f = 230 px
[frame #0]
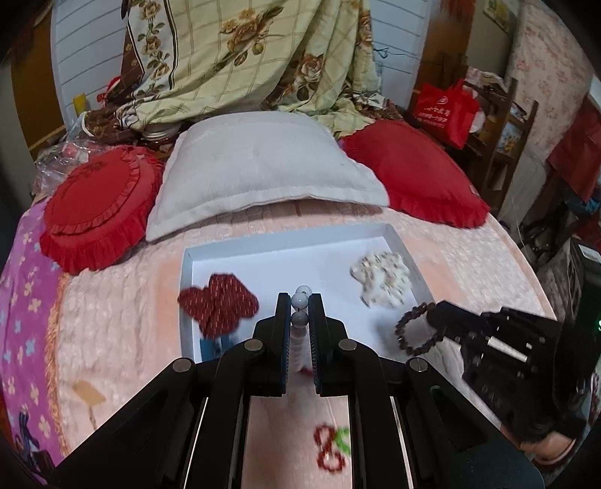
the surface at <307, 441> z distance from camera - 19cm
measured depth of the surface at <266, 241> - 34cm
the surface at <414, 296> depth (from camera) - 32cm
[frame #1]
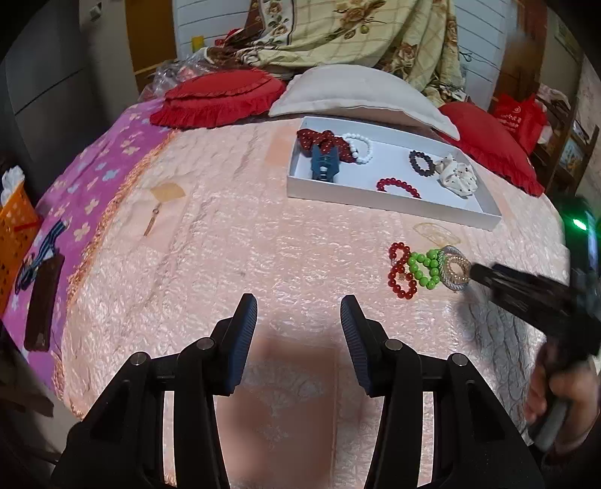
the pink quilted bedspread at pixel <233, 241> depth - 25cm
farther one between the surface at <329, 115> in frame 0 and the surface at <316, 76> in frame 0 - The surface at <329, 115> in frame 0
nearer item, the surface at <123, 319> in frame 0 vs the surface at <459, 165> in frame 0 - The surface at <123, 319> in frame 0
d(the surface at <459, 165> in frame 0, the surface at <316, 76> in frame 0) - 82cm
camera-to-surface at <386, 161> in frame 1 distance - 36cm
